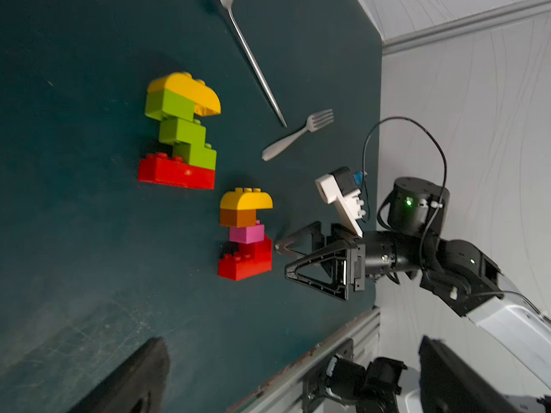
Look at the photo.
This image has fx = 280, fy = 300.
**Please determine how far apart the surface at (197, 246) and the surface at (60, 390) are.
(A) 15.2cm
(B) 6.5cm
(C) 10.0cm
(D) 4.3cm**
(A) 15.2cm

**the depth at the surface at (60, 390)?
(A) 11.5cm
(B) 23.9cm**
(B) 23.9cm

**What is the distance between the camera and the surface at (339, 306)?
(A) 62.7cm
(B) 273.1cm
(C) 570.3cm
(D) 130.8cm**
(A) 62.7cm

